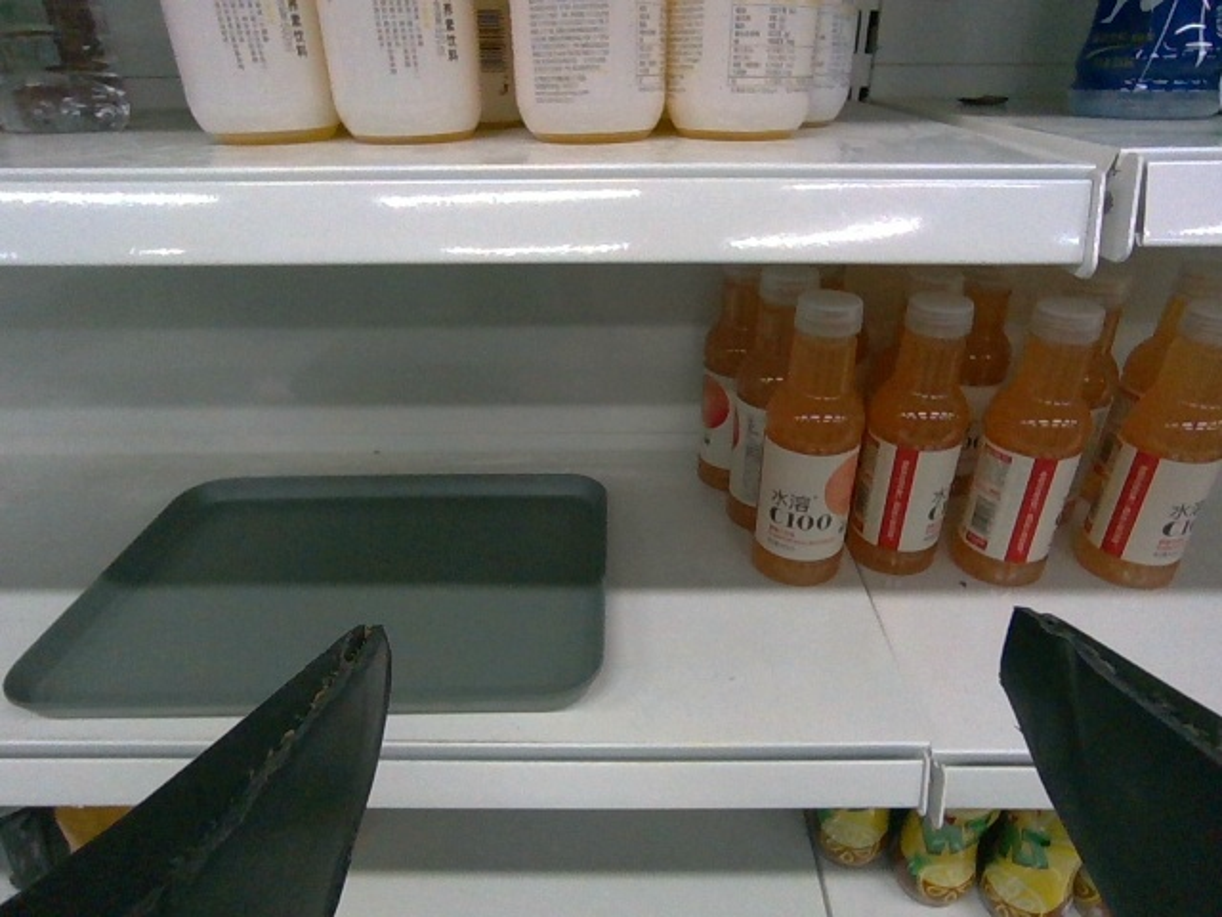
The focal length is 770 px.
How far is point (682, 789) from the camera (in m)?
0.41
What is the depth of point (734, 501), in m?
0.58
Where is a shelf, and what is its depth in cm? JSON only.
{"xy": [736, 660], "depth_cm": 46.6}
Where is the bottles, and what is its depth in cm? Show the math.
Pixel: (917, 449)
Opposite edges: (892, 573), (940, 286)
Size in pixels = √((940 − 892)² + (573 − 286)²) = 291 px
Actual size ≈ 19.7 cm
Distance = focal length × actual size / size in pixels = 770 × 19.7 / 291 = 52.1 cm
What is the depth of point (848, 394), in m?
0.48
